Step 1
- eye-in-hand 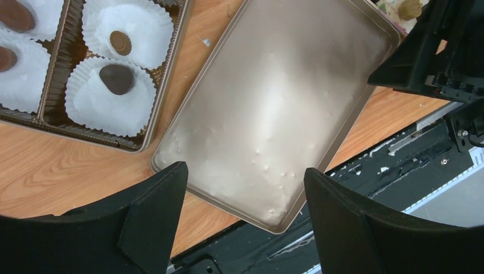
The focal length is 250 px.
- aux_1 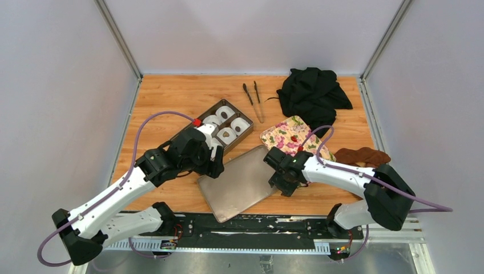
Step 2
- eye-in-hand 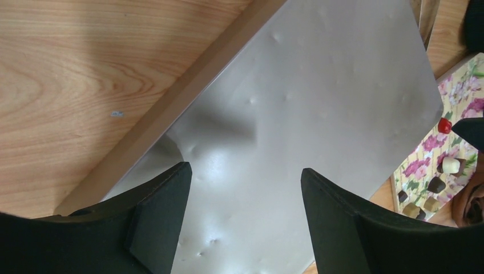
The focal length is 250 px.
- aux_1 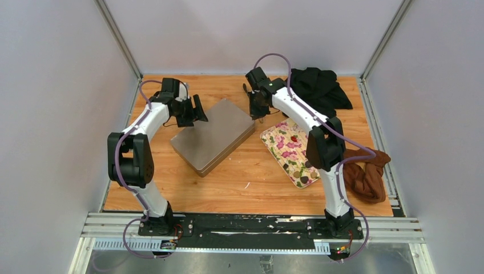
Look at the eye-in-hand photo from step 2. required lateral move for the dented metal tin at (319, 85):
right
